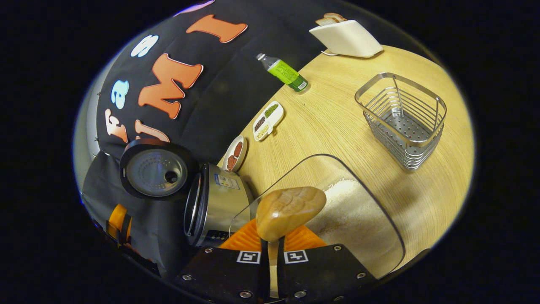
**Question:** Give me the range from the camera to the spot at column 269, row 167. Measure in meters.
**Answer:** It's about 0.369 meters away.

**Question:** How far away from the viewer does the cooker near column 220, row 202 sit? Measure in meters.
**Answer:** It's about 0.225 meters away.

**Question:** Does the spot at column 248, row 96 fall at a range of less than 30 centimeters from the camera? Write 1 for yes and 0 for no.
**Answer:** 0

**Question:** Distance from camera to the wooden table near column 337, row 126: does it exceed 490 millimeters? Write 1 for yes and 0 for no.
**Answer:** 0

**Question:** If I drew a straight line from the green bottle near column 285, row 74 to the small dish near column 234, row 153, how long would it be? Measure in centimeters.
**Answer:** That's roughly 43.4 centimeters.

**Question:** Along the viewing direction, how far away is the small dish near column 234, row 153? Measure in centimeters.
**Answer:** The camera is 60.5 centimeters from the small dish near column 234, row 153.

